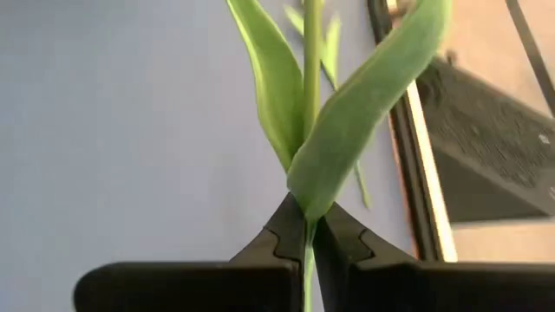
How far would I have to move to get from point (136, 156) to point (322, 234) in a straight line? In m, please. No need to be exact.
About 0.31 metres.
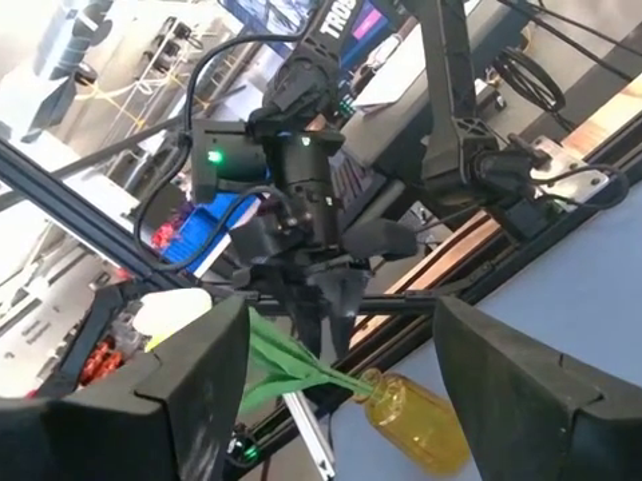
How far would I have to move to get from point (210, 385) to point (526, 422) in a straight line? In m, please. No need to be exact.
About 0.05 metres.
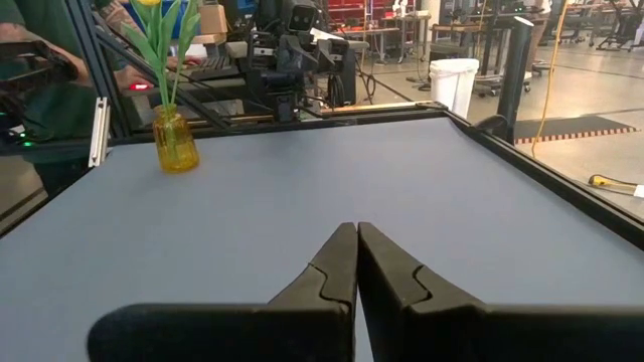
How far would I have to move to get from point (565, 125) to point (362, 251) in a straight line? In m, please. No need to be exact.
About 3.67 metres.
